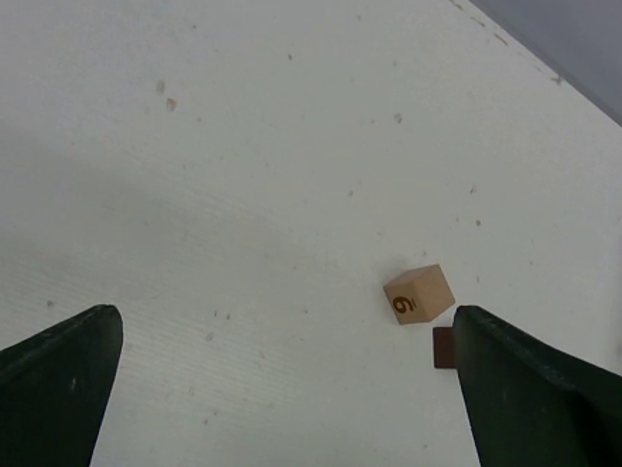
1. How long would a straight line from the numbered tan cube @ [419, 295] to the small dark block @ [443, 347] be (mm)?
60
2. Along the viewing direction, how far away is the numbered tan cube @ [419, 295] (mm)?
362
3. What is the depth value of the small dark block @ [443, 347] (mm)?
397
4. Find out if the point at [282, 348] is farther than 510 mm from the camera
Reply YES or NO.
NO
